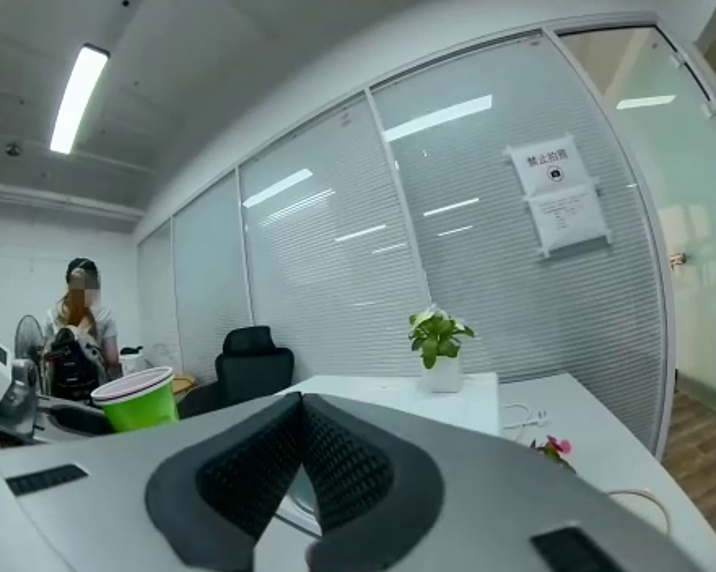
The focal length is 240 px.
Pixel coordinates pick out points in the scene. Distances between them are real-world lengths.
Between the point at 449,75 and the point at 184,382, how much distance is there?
2849 millimetres

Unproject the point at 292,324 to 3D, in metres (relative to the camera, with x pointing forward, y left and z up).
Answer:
(1.457, 0.397, -0.240)

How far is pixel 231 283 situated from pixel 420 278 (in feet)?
4.381

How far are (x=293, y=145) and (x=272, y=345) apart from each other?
1.337 meters

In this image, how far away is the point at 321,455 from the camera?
0.307 ft

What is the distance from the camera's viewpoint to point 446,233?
44.69 inches

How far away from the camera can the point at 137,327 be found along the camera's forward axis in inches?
95.35

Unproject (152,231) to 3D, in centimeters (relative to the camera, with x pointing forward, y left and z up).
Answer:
(225.0, 247.0, 65.0)

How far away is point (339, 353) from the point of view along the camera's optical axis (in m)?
1.336

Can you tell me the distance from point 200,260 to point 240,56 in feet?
6.830

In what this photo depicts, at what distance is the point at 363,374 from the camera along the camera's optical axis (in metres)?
1.282

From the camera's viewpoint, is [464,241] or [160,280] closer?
[464,241]

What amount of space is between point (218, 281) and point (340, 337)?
112.8 cm

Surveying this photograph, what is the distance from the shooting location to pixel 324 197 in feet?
4.520

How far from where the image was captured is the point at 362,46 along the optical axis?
1259 millimetres

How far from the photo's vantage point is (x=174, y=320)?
6.656ft

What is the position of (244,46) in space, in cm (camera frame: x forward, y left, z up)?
(153.0, 93.6, 229.2)

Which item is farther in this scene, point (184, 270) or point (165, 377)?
point (184, 270)

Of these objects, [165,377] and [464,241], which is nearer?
[165,377]

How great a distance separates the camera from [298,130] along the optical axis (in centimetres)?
145.6

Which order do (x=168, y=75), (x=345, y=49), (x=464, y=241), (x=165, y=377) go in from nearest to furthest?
1. (x=165, y=377)
2. (x=464, y=241)
3. (x=345, y=49)
4. (x=168, y=75)

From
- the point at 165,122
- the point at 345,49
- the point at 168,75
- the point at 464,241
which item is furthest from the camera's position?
the point at 165,122

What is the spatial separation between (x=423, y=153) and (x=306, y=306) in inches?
41.48
